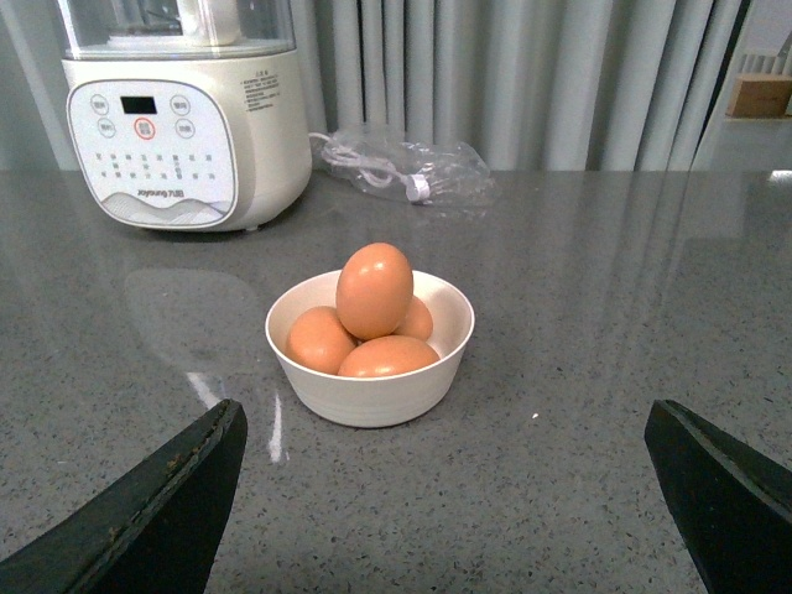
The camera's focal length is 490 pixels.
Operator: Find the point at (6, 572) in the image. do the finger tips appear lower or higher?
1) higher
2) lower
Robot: 1)
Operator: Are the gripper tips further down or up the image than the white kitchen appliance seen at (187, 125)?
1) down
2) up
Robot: 1)
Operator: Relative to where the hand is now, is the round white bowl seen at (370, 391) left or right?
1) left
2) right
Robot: 1)
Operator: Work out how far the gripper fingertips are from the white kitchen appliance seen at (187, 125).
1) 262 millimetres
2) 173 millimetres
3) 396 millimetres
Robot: 3)
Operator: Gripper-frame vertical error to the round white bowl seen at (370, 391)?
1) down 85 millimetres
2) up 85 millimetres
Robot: 1)
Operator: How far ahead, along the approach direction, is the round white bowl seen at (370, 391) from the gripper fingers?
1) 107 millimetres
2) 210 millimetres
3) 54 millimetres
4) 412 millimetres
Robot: 1)
